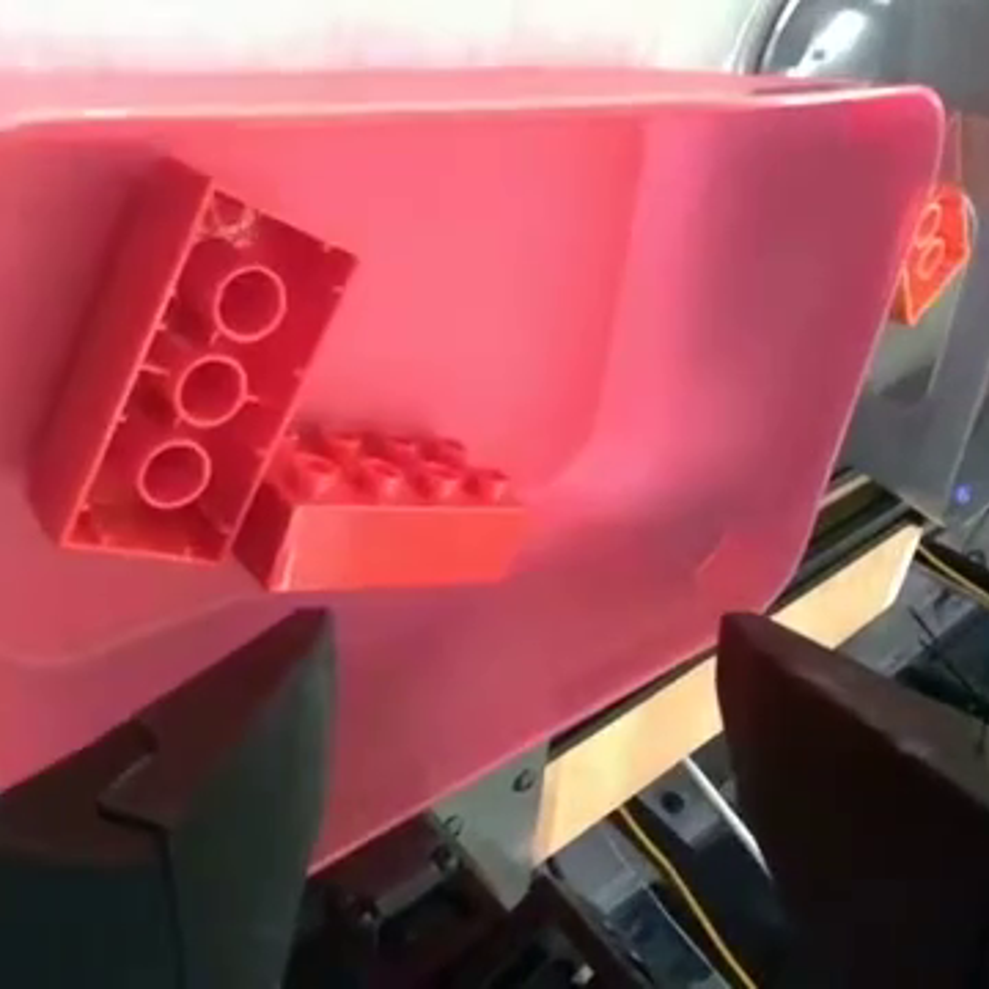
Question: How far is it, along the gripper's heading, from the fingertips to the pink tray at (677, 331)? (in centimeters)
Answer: roughly 14.6 cm

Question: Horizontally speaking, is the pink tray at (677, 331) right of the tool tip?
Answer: yes

